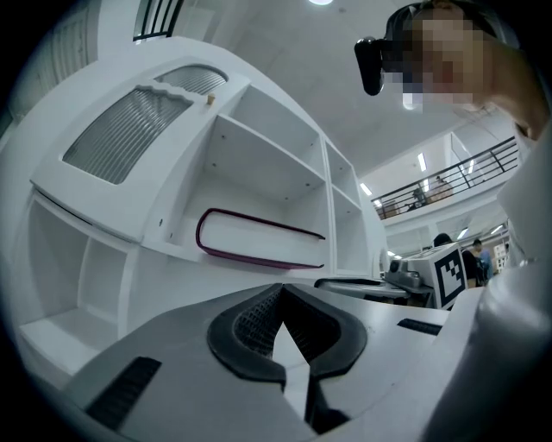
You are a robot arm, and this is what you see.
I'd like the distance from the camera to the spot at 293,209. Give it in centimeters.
54.7 cm
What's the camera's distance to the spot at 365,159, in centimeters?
381.7 cm
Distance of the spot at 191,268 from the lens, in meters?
0.334 m
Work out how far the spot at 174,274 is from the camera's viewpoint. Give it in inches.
11.8 in
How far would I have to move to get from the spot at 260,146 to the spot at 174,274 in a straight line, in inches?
17.4 in
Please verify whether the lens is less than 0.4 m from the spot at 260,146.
Yes
